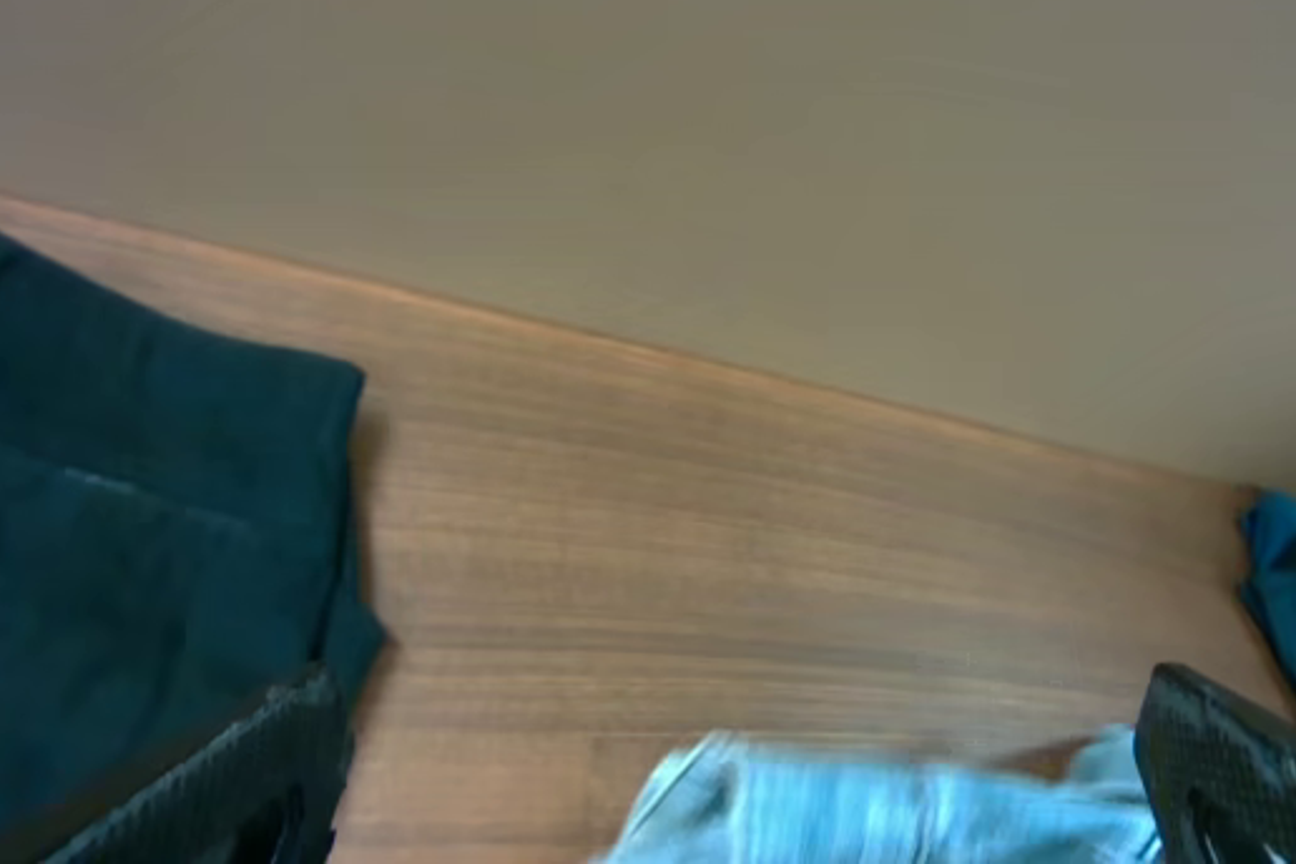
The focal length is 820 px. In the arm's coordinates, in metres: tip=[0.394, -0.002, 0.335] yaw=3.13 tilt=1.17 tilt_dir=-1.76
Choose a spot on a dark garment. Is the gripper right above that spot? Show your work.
Dark garment: at (154, 551)
Spot straight below the gripper: below the image
Gap right in the image ≈ -0.152 m
Gap up in the image ≈ 0.142 m
Image right, in the arm's axes = (cos(yaw), sin(yaw)) = (cos(3.13), sin(3.13)) = (-1.000, 0.012)
Image up, in the arm's axes = (-sin(yaw), cos(yaw)) = (-0.012, -1.000)
Move = gap right * image right + gap up * image up = -0.152 * (-1.000, 0.012) + 0.142 * (-0.012, -1.000) = (0.150, -0.144) m
New position = tip + move = (0.394, -0.002) + (0.150, -0.144) = (0.544, -0.146) m
Distance to move = sqrt(0.150^2 + (-0.144)^2) = 0.208 m
Lined up (within 0.02 m)? 0.208 >= 0.02, so no
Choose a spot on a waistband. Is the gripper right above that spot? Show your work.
Waistband: at (187, 413)
Spot straight below the gripper: below the image
Gap right in the image ≈ -0.166 m
Gap up in the image ≈ 0.213 m
Image right, in the arm's axes = (cos(yaw), sin(yaw)) = (cos(3.13), sin(3.13)) = (-1.000, 0.012)
Image up, in the arm's axes = (-sin(yaw), cos(yaw)) = (-0.012, -1.000)
Move = gap right * image right + gap up * image up = -0.166 * (-1.000, 0.012) + 0.213 * (-0.012, -1.000) = (0.163, -0.215) m
New position = tip + move = (0.394, -0.002) + (0.163, -0.215) = (0.557, -0.217) m
Distance to move = sqrt(0.163^2 + (-0.215)^2) = 0.270 m
Lined up (within 0.02 m)? 0.270 >= 0.02, so no
